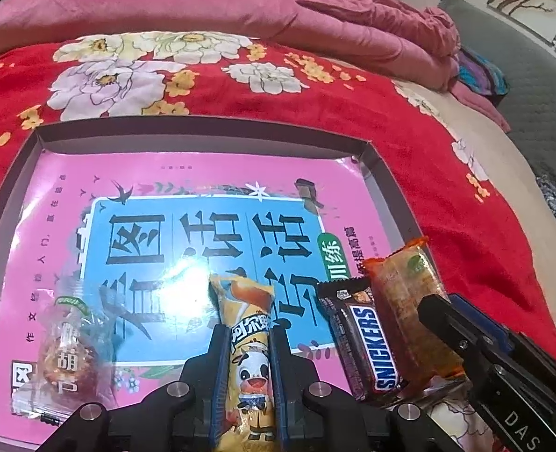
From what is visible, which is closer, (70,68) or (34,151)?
(34,151)

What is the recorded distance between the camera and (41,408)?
0.09m

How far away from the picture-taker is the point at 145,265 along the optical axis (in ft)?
0.52

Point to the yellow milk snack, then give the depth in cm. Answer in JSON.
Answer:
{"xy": [248, 355], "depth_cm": 9.6}

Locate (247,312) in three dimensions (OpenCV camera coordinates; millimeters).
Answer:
(-11, 33, 108)

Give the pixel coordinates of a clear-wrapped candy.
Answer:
[63, 355]

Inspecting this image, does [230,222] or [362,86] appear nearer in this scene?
[230,222]

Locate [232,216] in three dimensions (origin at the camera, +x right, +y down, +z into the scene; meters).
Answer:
(-0.031, -0.007, 0.199)

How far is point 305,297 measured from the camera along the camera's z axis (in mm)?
179

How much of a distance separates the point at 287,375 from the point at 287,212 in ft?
0.48

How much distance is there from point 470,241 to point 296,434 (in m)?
0.29

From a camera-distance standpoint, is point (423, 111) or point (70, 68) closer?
point (70, 68)

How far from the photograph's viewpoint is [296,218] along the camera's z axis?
21.6 centimetres

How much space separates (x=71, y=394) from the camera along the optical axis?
0.277ft

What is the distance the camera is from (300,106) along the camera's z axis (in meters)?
0.30

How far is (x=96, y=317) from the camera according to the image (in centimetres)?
11.7

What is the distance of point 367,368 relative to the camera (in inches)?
5.68

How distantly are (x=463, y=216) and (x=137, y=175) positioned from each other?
333 millimetres

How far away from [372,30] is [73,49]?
2.087 ft
